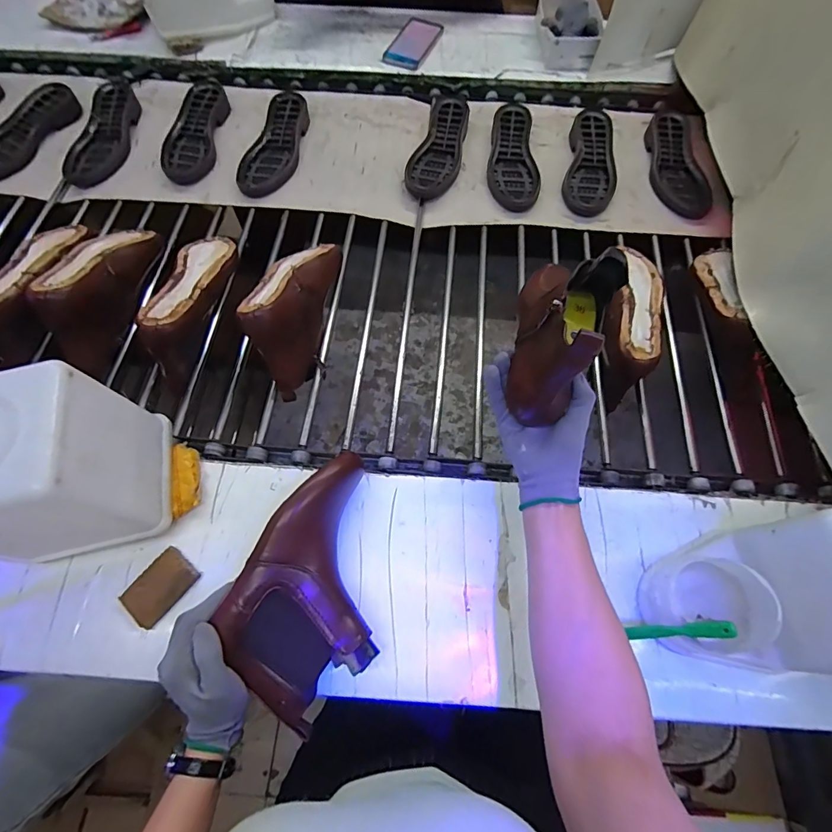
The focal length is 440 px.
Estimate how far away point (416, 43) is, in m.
0.92
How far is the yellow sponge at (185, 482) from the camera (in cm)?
51.1
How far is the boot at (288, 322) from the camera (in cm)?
61.7
